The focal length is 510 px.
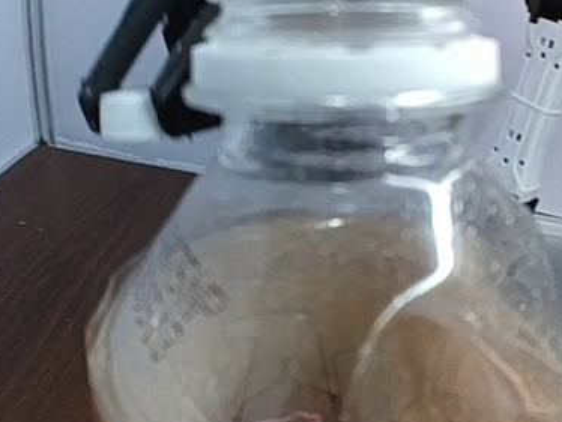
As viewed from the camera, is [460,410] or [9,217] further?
[9,217]

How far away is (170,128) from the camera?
0.141 meters

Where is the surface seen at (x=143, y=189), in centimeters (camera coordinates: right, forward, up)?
(-20.8, 74.7, 3.1)

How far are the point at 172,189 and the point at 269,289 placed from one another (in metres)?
0.722

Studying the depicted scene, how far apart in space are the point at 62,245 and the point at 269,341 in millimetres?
637

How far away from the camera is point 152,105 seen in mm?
137

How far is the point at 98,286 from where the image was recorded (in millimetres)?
563

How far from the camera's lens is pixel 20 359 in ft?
1.504

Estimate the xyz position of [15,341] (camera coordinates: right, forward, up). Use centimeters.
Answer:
(-28.3, 47.7, -13.9)

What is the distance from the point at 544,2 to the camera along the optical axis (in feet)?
1.401

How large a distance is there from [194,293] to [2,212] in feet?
2.391

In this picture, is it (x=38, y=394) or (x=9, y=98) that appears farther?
(x=9, y=98)

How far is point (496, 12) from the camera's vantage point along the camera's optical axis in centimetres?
62.3

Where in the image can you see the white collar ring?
(343, 68)

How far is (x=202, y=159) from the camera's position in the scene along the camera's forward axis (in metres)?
0.826

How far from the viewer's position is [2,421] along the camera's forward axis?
39.4 centimetres

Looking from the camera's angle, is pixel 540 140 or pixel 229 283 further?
pixel 540 140

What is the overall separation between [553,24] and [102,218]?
0.607 metres
